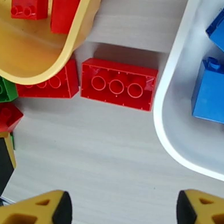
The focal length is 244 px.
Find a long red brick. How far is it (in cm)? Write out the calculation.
Pixel: (118, 84)
Opposite edges: (112, 104), (121, 62)
Size in pixels = √((121 − 112)² + (104 − 62)²) = 43 px
Real size ≈ 3.6 cm
Depth = focal length × real size ÷ size in pixels = 244 × 3.6 ÷ 43 = 20.4 cm
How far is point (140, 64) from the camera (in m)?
0.21
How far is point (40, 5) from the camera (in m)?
0.20
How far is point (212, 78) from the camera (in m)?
0.17
